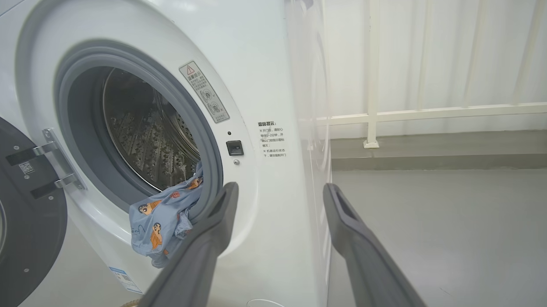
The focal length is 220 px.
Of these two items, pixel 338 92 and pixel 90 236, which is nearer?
pixel 90 236

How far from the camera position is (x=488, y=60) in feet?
2.922

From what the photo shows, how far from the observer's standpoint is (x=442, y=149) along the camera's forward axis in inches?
38.82

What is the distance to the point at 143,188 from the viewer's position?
505mm

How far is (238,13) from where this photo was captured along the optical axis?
220 millimetres

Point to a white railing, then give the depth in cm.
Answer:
(432, 112), 101.1 cm

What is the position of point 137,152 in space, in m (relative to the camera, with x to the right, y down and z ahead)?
(-0.364, -0.002, 0.569)

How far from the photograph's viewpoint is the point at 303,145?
0.270 m

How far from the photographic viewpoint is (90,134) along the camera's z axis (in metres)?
0.436

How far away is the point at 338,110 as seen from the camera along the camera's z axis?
3.817ft

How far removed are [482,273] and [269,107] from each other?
0.705 metres

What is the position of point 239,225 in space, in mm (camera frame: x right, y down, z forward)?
(-59, 125, 365)

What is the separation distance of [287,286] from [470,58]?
3.865ft

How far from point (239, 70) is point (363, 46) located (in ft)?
3.226

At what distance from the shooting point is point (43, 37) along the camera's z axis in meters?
0.321

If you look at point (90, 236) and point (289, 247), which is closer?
point (289, 247)

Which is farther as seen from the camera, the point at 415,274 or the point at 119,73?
the point at 415,274

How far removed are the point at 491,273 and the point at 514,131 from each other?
0.922m
